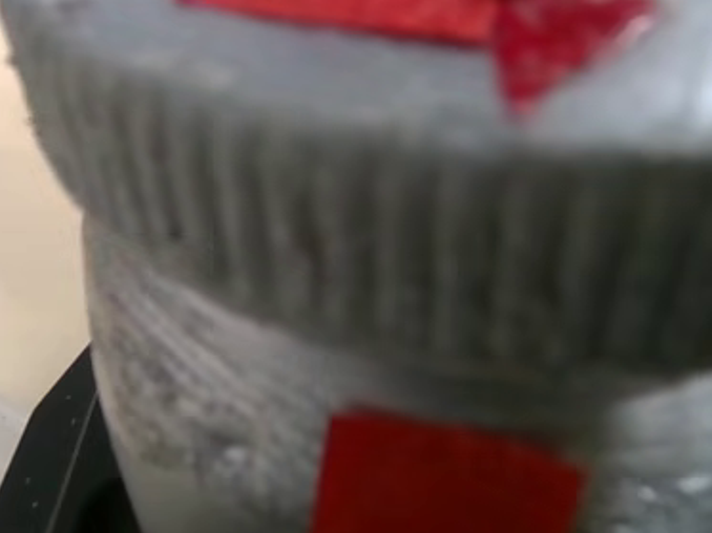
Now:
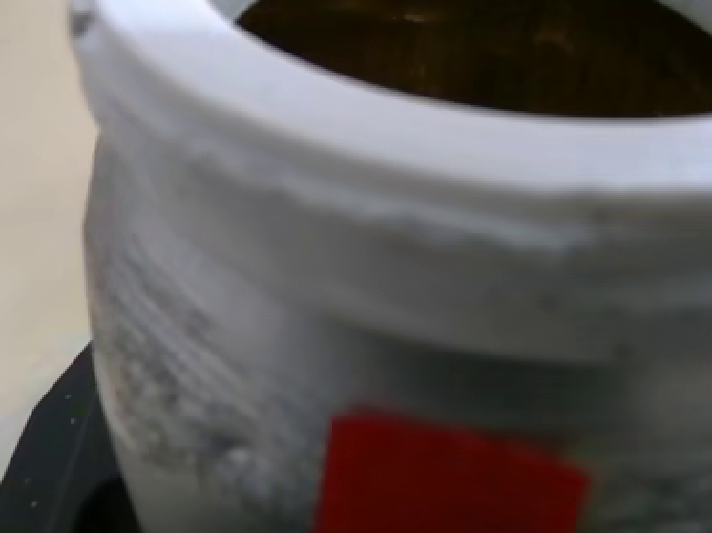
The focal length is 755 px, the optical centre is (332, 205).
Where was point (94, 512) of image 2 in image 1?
on the gripper
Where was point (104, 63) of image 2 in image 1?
moved
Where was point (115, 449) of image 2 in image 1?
on the gripper
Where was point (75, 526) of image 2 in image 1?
on the gripper
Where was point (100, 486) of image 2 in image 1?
on the gripper
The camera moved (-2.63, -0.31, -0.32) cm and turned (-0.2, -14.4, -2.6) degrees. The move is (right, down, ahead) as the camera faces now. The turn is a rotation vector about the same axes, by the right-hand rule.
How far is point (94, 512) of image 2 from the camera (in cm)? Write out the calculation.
Match in image 1: it moves with the camera, so can't triangulate
Estimated depth ≈ 6.4 cm
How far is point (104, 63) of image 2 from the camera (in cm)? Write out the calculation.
Match in image 1: it moved, so can't triangulate
Estimated depth ≈ 5.7 cm
